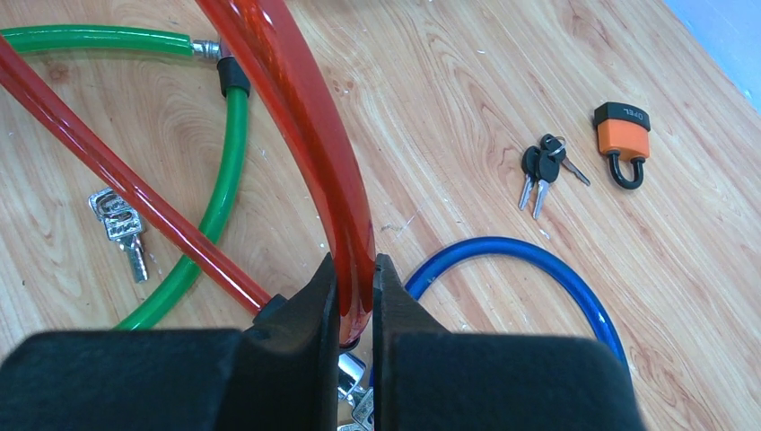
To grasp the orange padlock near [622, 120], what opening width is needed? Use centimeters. 4.1 cm
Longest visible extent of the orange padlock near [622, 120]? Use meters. 0.072 m
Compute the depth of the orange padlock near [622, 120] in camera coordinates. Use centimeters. 32.1 cm
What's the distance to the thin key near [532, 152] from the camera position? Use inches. 11.7 in
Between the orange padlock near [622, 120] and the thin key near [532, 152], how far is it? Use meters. 0.094 m
